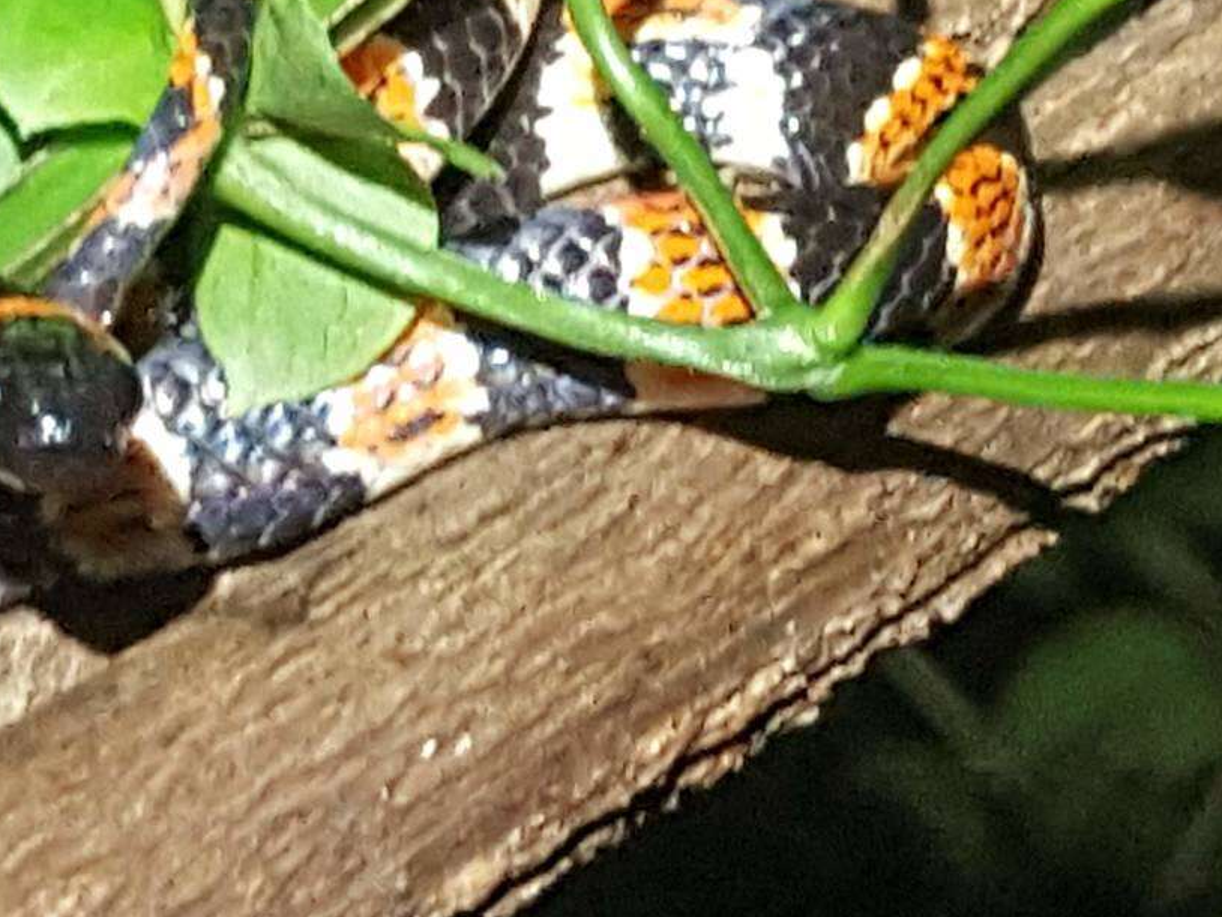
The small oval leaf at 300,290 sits eleven inches from the camera.
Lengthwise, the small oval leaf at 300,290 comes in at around one inch.
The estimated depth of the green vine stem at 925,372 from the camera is ten inches.
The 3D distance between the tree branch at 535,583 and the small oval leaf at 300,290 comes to two inches.
